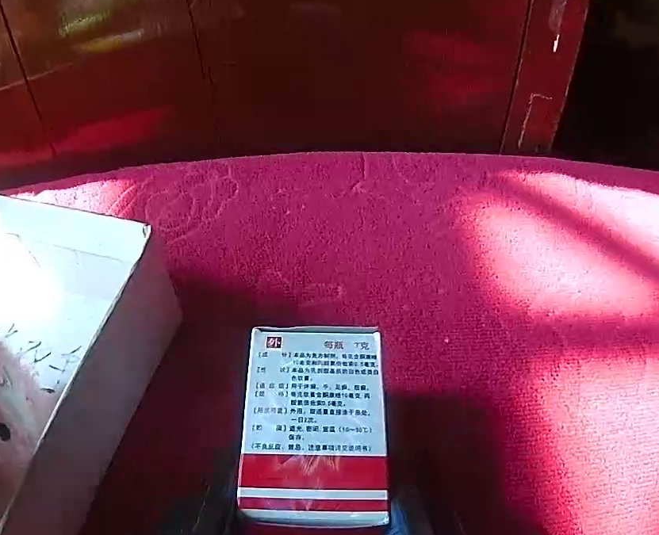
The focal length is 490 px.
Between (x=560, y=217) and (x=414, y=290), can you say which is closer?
(x=414, y=290)

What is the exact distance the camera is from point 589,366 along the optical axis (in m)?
0.148

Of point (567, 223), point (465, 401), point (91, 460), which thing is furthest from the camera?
point (567, 223)

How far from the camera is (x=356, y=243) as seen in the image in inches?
7.40

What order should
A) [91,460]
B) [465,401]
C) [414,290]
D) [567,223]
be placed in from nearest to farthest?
[91,460] < [465,401] < [414,290] < [567,223]

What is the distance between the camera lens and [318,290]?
0.564 feet

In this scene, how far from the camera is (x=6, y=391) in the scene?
0.105 metres

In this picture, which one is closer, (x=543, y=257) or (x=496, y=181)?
(x=543, y=257)

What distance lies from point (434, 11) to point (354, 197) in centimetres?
9.0

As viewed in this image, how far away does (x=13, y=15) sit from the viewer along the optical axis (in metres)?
0.167

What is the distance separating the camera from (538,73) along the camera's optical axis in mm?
200

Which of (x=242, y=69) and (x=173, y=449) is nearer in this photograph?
(x=173, y=449)

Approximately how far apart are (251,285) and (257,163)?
7.6cm

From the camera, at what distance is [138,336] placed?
131 mm

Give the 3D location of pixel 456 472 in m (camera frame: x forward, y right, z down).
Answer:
(0.126, 0.037, 0.057)

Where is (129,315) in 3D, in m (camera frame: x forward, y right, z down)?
(0.124, -0.054, 0.012)

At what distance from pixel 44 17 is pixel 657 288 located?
0.289 metres

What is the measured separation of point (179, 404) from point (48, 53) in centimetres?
17.4

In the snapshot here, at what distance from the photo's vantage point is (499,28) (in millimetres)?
187

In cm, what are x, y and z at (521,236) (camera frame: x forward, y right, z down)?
(19.0, 7.9, -1.5)

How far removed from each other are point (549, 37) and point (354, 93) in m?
0.094

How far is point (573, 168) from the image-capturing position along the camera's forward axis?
224 mm

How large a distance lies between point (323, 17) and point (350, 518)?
0.185 meters
